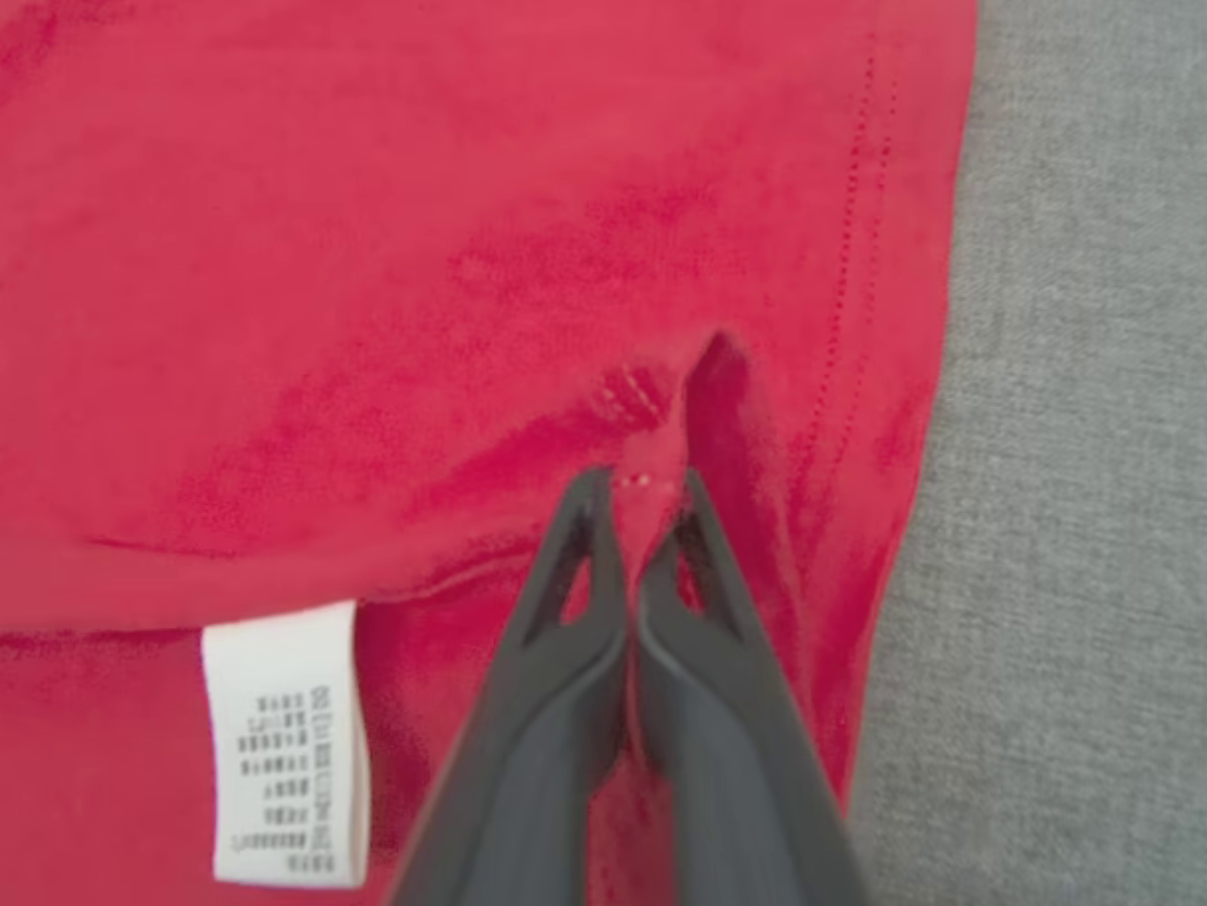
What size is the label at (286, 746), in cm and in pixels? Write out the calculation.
True size ≈ 3.2 cm
Edges: (280, 618), (293, 887)
Size in pixels = √((293 − 280)² + (887 − 618)²) = 269 px
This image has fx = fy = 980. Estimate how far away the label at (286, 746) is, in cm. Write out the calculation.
Distance from the camera = focal length × true size ÷ size in pixels = 980 × 3.2 ÷ 269 = 11.7 cm
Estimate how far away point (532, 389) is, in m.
0.16
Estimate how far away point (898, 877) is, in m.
0.13
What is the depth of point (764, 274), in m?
0.16
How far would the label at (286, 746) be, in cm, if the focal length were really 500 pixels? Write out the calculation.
Distance from the camera = focal length × true size ÷ size in pixels = 500 × 3.2 ÷ 269 = 5.9 cm
